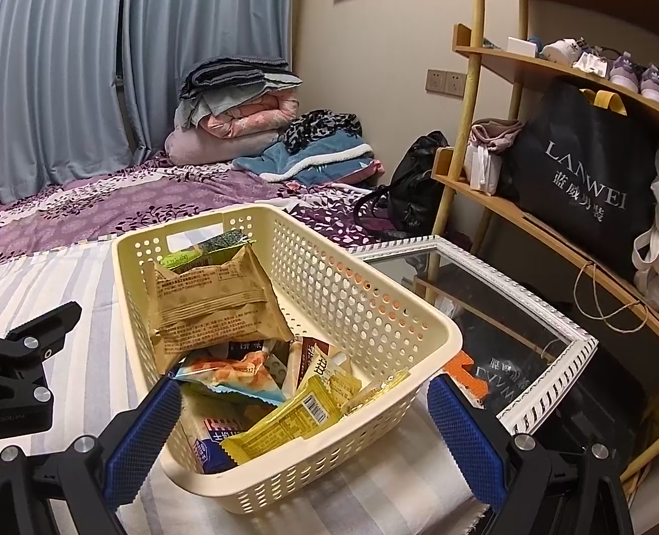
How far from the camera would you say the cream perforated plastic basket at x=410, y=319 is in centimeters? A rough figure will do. 23 cm
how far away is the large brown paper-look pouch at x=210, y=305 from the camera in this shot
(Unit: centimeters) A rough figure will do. 19 cm
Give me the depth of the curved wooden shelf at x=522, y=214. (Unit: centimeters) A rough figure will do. 53 cm
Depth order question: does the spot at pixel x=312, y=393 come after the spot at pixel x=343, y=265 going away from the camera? no
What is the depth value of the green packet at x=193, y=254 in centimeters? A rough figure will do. 23 cm
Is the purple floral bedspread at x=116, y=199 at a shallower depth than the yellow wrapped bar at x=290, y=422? no
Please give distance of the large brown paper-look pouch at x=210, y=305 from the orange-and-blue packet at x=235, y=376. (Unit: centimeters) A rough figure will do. 5 cm
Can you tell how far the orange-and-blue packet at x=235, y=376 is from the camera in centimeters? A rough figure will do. 19 cm
